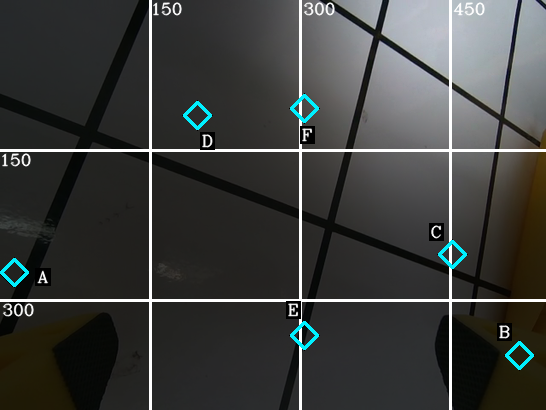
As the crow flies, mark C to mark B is 11.9 cm.
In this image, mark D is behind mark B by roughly 6.0 cm.
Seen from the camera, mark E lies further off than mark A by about 3.8 cm.
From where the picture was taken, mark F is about 14.7 cm away.
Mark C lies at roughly 17.7 cm from the camera.
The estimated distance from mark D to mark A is 7.9 cm.
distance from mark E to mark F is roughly 9.6 cm
